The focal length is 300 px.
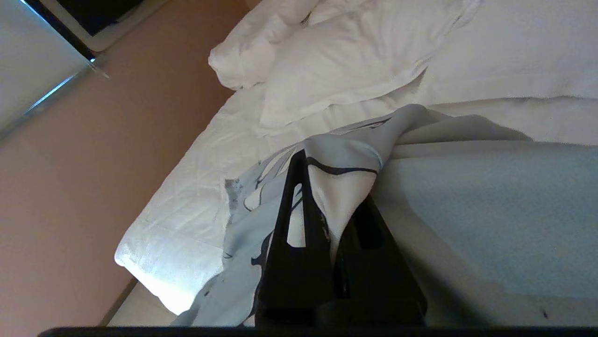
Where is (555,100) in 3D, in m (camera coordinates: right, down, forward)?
(0.498, -0.132, 0.570)

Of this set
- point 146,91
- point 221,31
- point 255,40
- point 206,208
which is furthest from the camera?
point 221,31

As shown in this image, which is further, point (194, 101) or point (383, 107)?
point (194, 101)

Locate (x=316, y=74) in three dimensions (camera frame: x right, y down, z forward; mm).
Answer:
(55, -294, 935)

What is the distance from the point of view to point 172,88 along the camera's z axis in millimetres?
2095

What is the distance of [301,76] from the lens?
0.969 m

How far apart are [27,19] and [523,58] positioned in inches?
84.05

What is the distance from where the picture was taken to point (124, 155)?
1856 millimetres

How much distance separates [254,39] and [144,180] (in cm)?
122.9

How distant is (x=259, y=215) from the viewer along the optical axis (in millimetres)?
172

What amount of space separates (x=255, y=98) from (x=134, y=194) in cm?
112.4

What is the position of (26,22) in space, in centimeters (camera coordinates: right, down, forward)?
(-139.0, -75.1, 153.1)

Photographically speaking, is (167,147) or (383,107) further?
(167,147)

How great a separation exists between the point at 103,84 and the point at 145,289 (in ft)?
4.119

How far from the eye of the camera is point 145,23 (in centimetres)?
197.1

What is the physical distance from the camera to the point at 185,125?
215.8 cm

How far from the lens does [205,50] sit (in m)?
2.288

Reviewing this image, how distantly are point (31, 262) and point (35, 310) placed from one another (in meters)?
0.250

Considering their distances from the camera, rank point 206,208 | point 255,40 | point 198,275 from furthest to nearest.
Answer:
1. point 255,40
2. point 206,208
3. point 198,275

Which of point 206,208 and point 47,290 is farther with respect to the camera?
point 47,290

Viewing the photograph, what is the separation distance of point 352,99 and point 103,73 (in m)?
1.632

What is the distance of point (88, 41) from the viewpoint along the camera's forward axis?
1.717 meters

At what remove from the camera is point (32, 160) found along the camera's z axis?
1538mm
